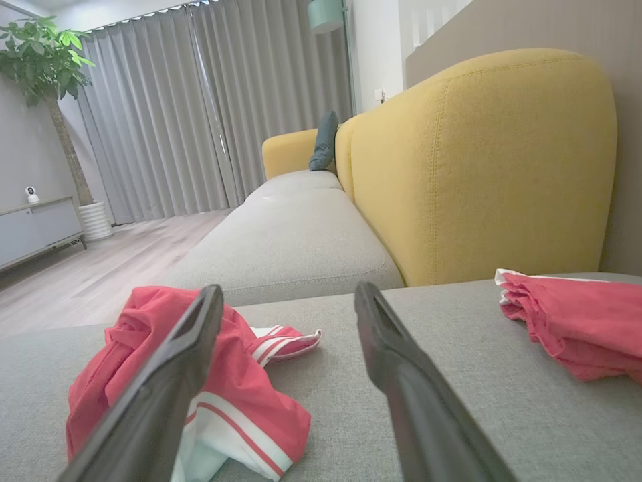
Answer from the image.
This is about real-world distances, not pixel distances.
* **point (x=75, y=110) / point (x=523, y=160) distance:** 437.0 cm
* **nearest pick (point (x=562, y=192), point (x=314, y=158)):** point (x=562, y=192)
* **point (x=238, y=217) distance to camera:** 122.6 cm
